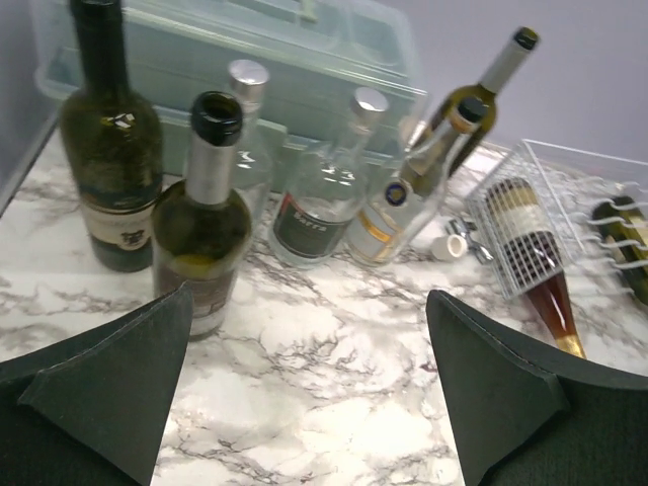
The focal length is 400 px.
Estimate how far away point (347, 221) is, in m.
0.448
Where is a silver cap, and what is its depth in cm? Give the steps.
Pixel: (370, 105)
Edge pixels: (354, 96), (382, 116)
Size in pixels = √((382 - 354)² + (116 - 96)²) = 34 px
True size ≈ 3.0 cm
Distance from the camera = focal length × true size / size in pixels = 400 × 3.0 / 34 = 35.3 cm
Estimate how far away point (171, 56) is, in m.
0.393
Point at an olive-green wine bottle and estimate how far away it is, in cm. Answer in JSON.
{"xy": [633, 230], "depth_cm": 72.1}
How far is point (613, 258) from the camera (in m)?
0.760
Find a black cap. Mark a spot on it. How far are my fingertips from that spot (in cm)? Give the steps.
Where the fingertips would meet: pixel (309, 298), depth ≈ 14.9 cm
Black cap: pixel (217, 113), depth ≈ 21.3 cm
Ahead = object depth - fingertip depth = 21.3 - 14.9 = 6.4 cm
Right of the fingertips ≈ -5.3 cm
Down from the fingertips ≈ -9.1 cm
Distance = √(ahead² + right² + down²) = √(6.4² + (-5.3)² + (-9.1)²) = 12.3 cm
